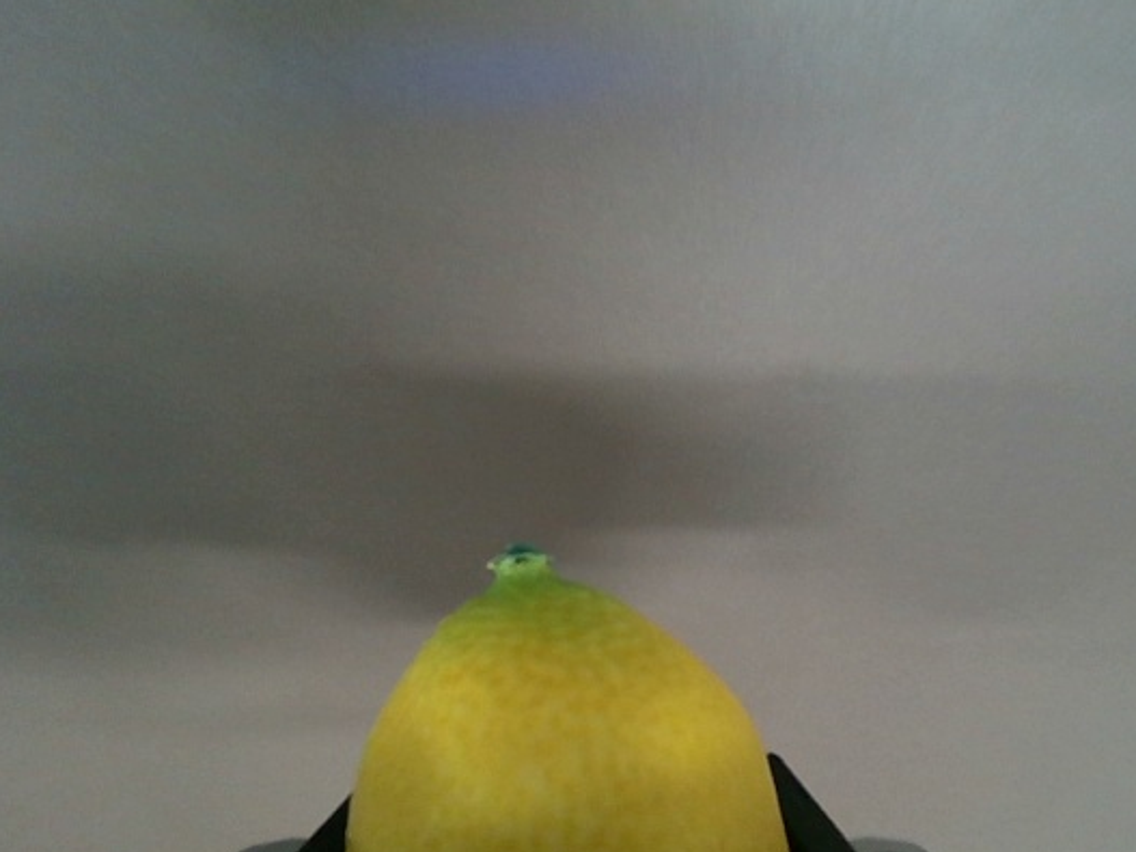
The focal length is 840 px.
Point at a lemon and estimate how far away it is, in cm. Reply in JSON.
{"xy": [563, 801], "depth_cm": 9.6}
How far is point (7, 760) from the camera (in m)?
0.263
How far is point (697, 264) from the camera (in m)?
0.190
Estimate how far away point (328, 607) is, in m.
0.237
